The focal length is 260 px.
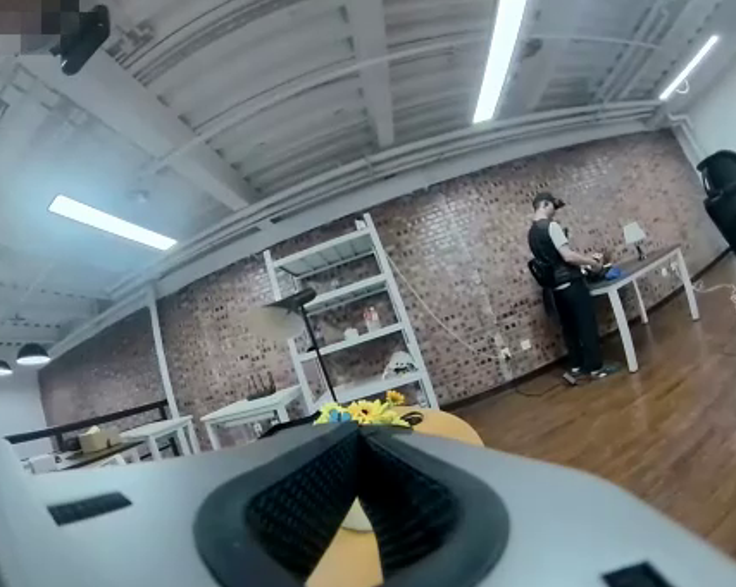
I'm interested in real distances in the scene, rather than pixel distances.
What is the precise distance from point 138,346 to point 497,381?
15.486 feet

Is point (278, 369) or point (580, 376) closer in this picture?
point (580, 376)

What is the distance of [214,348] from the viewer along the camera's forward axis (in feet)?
9.346

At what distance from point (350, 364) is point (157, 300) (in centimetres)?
291.1

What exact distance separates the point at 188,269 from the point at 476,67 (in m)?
3.985

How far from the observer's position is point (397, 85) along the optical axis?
6.292 feet

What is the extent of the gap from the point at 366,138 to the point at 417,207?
921 mm

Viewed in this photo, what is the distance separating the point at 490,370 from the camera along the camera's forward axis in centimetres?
241.2

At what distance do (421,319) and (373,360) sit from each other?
636 mm

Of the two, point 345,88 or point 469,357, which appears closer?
point 345,88

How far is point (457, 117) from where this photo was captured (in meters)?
2.498

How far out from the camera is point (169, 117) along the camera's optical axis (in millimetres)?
1367

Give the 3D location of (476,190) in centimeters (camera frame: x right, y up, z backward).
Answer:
(119.8, 113.2, -264.5)

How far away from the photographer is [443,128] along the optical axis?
2629mm

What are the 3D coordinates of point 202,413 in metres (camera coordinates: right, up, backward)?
(-2.074, -1.533, -2.766)

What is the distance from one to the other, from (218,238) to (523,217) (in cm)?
336.0

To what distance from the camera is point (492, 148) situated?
8.687 ft

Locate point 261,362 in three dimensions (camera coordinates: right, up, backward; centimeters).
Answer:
(-119.7, -77.9, -274.2)

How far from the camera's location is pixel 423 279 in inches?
102.85

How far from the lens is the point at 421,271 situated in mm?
2626
